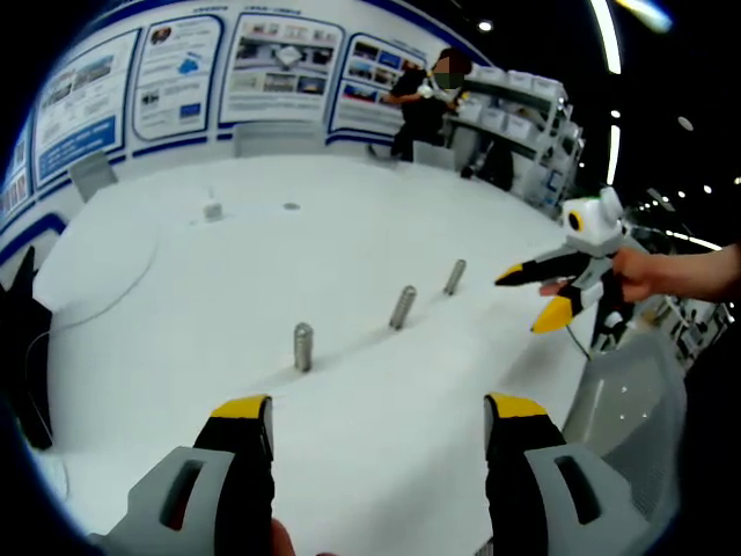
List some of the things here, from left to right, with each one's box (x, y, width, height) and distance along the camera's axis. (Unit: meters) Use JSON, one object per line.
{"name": "gray chair", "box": [234, 122, 91, 36], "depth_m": 0.791}
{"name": "silver metal cylinder", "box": [294, 323, 20, 49], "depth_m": 0.179}
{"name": "silver metal cylinder", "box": [389, 285, 28, 45], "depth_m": 0.272}
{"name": "gray chair", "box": [413, 141, 43, 30], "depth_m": 1.396}
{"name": "silver metal cylinder", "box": [443, 259, 24, 36], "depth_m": 0.329}
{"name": "white storage box", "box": [457, 98, 27, 25], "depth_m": 2.081}
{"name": "small white box", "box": [480, 108, 27, 25], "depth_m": 1.983}
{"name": "small white box", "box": [506, 115, 30, 26], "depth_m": 1.800}

